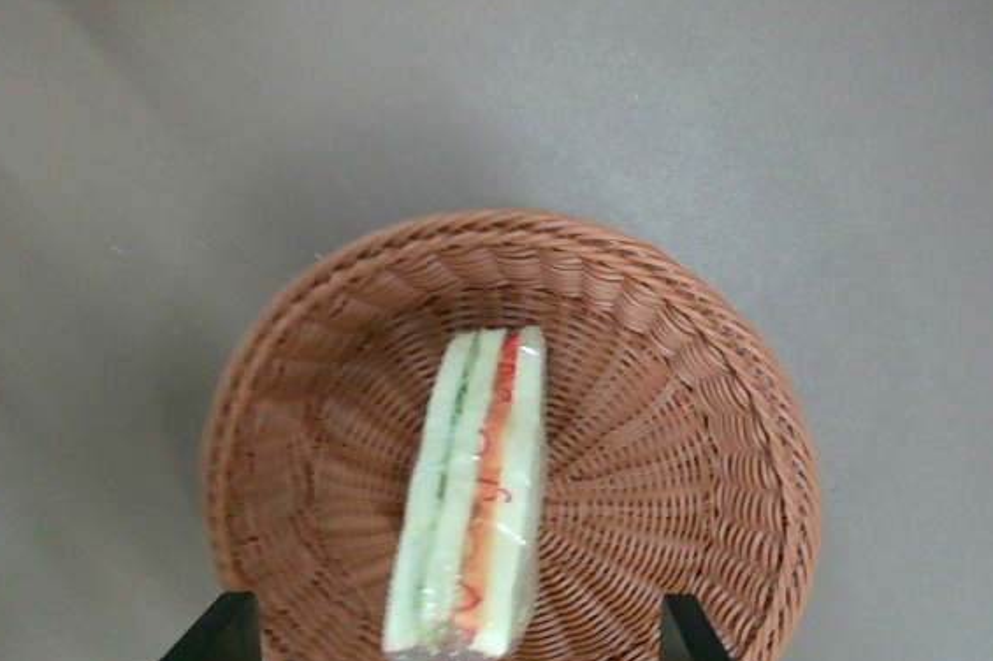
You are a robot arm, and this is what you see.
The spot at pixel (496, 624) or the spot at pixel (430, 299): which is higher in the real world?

spot at pixel (496, 624)

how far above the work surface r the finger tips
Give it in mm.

209

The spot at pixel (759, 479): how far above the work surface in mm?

42

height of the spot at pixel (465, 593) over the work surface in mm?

123

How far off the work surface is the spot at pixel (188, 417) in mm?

0

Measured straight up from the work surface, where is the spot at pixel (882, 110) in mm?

0

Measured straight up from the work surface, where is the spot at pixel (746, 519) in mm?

35

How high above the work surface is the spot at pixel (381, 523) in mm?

17

